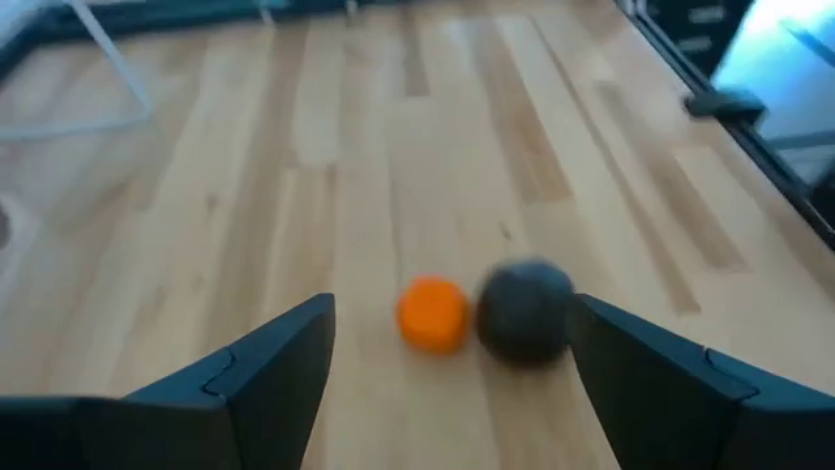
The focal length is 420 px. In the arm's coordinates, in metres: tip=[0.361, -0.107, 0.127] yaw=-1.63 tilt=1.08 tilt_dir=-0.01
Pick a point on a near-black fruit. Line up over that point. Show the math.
Near-black fruit: at (525, 311)
Where the gripper would land: (467, 460)
Error right in the picture ≈ 0.032 m
Error up in the picture ≈ 0.053 m
Picture right, in the arm's axes = (cos(yaw), sin(yaw)) = (cos(-1.63), sin(-1.63)) = (-0.059, -0.998)
Picture up, in the arm's axes = (-sin(yaw), cos(yaw)) = (0.998, -0.059)
Move = error right * picture right + error up * picture up = 0.032 * (-0.059, -0.998) + 0.053 * (0.998, -0.059) = (0.051, -0.035) m
New position = tip + move = (0.361, -0.107) + (0.051, -0.035) = (0.412, -0.142) m
Length of the move = sqrt(0.051^2 + (-0.035)^2) = 0.062 m
Already lined up (within 0.02 m)? 0.062 >= 0.02, so no
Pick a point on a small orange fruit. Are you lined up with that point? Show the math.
Small orange fruit: at (433, 315)
Where the gripper would land: (467, 460)
Error right in the picture ≈ -0.013 m
Error up in the picture ≈ 0.063 m
Picture right, in the arm's axes = (cos(yaw), sin(yaw)) = (cos(-1.63), sin(-1.63)) = (-0.059, -0.998)
Picture up, in the arm's axes = (-sin(yaw), cos(yaw)) = (0.998, -0.059)
Move = error right * picture right + error up * picture up = -0.013 * (-0.059, -0.998) + 0.063 * (0.998, -0.059) = (0.064, 0.009) m
New position = tip + move = (0.361, -0.107) + (0.064, 0.009) = (0.425, -0.098) m
Length of the move = sqrt(0.064^2 + 0.009^2) = 0.065 m
Lined up (within 0.02 m)? 0.065 >= 0.02, so no
